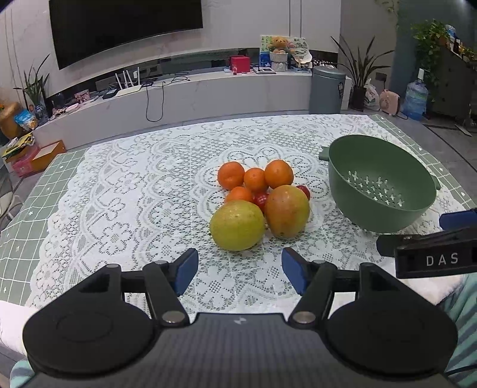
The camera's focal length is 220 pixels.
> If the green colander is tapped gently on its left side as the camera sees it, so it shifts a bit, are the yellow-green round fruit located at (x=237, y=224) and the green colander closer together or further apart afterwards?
further apart
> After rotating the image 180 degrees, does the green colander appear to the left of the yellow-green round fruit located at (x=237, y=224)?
yes
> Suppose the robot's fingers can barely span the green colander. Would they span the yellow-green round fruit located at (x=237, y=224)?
yes
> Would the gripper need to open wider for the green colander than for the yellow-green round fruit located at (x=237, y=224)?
yes
